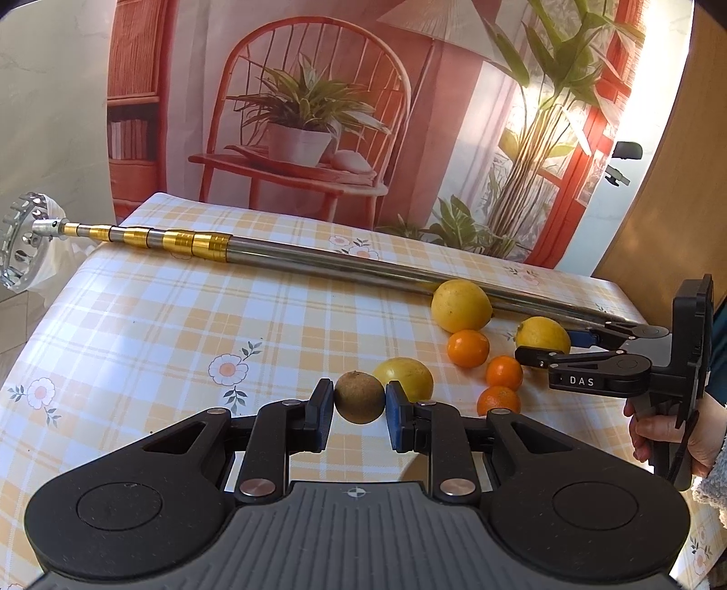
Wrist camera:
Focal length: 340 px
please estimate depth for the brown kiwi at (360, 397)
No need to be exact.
Around 0.14 m.

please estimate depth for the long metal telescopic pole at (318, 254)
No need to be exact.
Around 0.35 m.

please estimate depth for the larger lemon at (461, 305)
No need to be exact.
Around 0.31 m.

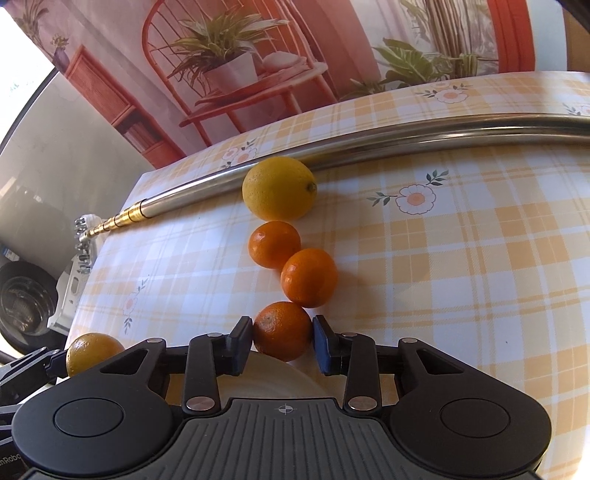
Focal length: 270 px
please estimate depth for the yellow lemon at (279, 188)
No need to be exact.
Around 0.20 m.

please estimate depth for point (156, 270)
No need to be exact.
Around 0.30 m.

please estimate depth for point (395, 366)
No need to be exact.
Around 0.08 m.

